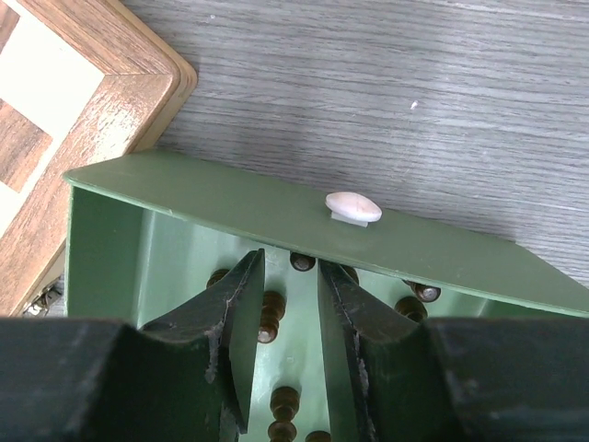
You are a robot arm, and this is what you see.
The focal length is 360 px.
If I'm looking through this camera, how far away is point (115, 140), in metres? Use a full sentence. Point (115, 140) has a depth from the camera of 0.140 metres.
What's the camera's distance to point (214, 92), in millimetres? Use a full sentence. The estimated depth of point (214, 92) from the camera is 157 millimetres.
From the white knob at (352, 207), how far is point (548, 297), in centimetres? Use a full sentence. A string stretched from the white knob at (352, 207) to point (548, 297) would measure 6.9 centimetres.
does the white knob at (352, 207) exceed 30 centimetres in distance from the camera Nope
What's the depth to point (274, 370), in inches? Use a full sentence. From where the picture was taken, point (274, 370) is about 8.0 inches away.
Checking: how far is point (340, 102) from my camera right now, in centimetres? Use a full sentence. In this image, the depth of point (340, 102) is roughly 15.6 centimetres.
